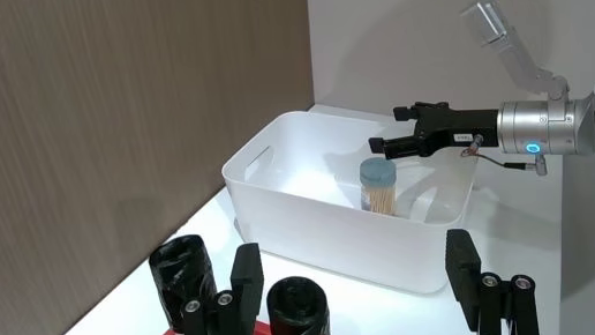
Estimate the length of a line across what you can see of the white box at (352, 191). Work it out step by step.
Real size ≈ 32.7 cm
Edge pixels: (229, 160), (460, 220)
Apparent size = √((460 − 229)² + (220 − 160)²) = 239 px
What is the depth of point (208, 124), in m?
0.669
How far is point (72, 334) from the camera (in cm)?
50.3
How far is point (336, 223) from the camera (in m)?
0.508
